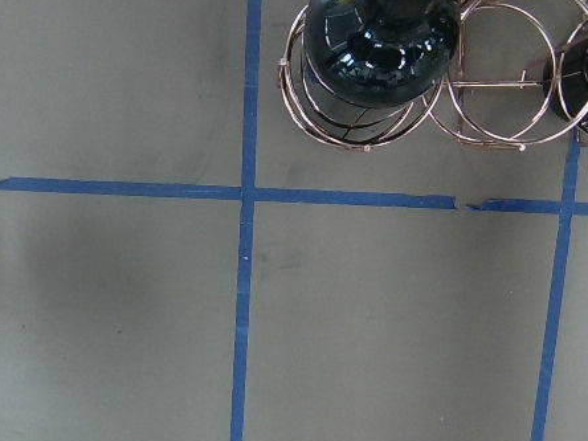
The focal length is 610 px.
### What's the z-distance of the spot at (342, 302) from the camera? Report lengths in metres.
Approx. 0.462 metres.

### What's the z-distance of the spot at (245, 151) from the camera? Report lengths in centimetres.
Approx. 44.5 centimetres.

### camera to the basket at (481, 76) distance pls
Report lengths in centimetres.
Approx. 44.5 centimetres.

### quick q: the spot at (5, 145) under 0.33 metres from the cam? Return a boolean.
False

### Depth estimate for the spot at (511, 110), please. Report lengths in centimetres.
Approx. 44.9 centimetres.

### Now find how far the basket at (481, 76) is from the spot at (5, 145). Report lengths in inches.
Approx. 13.5 inches.

